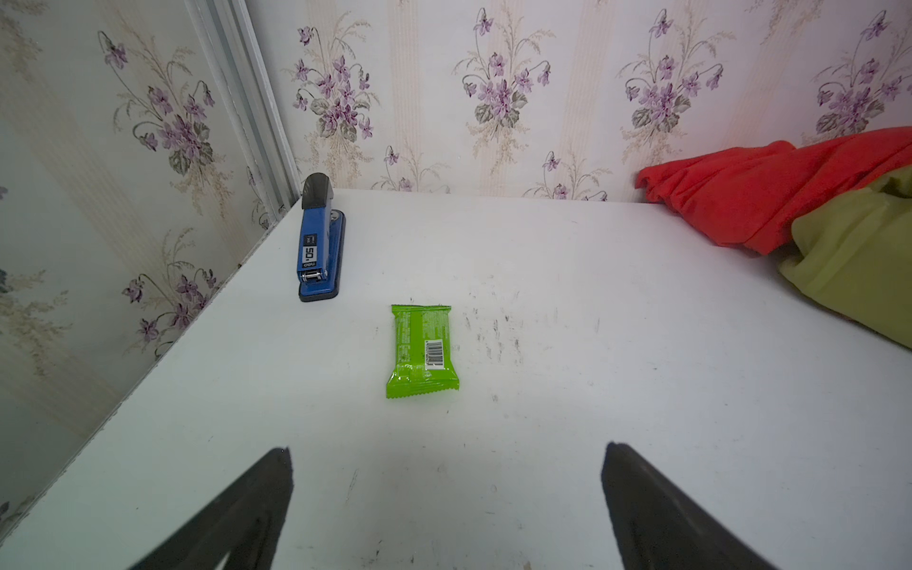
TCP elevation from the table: 4.7 inches.
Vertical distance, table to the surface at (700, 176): 1.9 inches.
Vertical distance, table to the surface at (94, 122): 5.4 inches.
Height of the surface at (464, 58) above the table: 5.9 inches.
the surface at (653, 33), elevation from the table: 6.9 inches.
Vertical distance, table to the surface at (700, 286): 0.0 inches.
